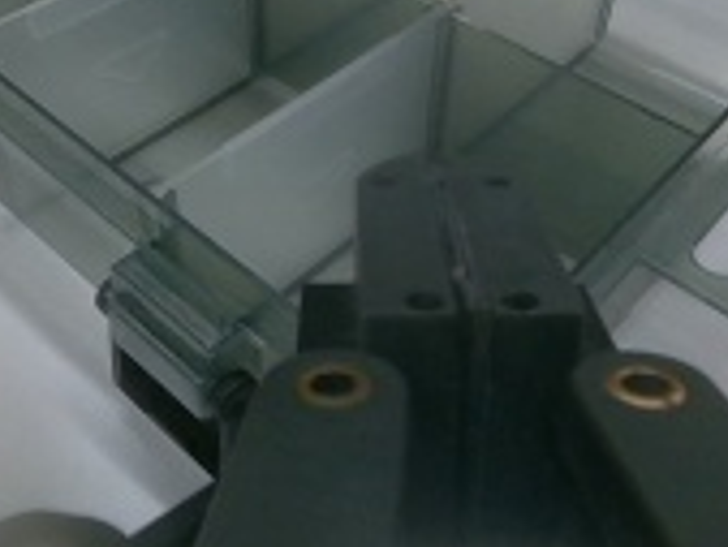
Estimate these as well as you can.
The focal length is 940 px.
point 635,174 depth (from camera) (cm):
14.8
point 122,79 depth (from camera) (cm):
17.3
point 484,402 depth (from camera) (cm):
7.9
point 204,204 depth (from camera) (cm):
13.0
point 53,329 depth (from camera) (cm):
15.9
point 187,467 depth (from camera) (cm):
14.4
